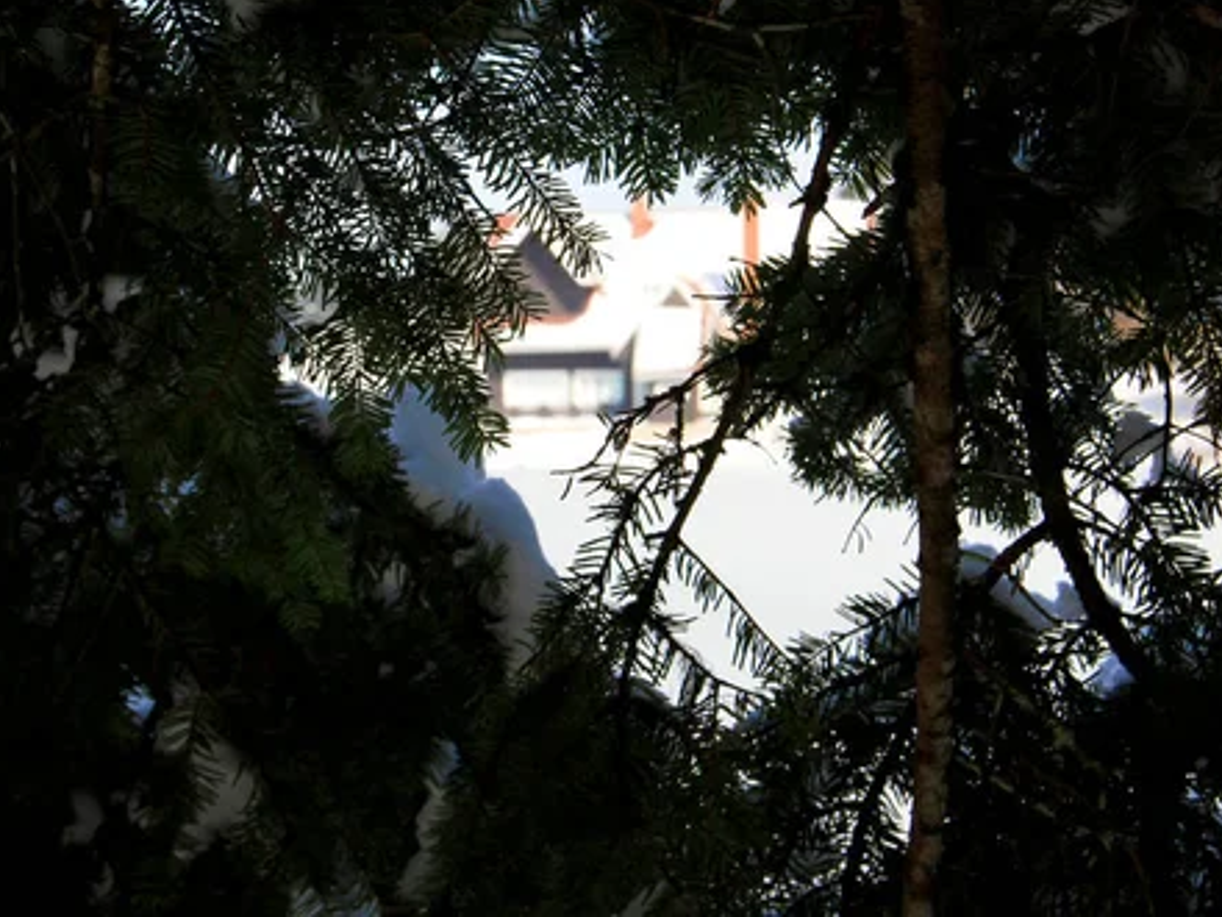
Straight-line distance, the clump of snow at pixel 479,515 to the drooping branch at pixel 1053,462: 0.69 m.
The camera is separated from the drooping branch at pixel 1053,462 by 1.48 m.
